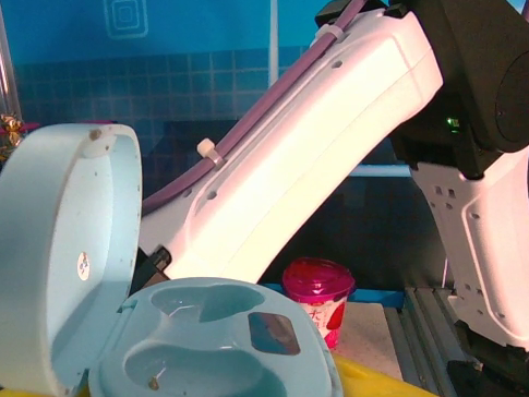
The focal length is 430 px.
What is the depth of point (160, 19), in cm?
69.3
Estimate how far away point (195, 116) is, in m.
0.73
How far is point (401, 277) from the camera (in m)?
0.73
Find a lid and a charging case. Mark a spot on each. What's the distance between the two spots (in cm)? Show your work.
Lid: at (310, 278), depth ≈ 54.8 cm
Charging case: at (207, 374), depth ≈ 6.9 cm
Offset in the image plane ≈ 13.8 cm
Depth offset = 54.8 - 6.9 = 47.9 cm
Distance = sqrt(offset in the image plane^2 + depth offset^2) = sqrt(13.8^2 + 47.9^2) = 49.8 cm
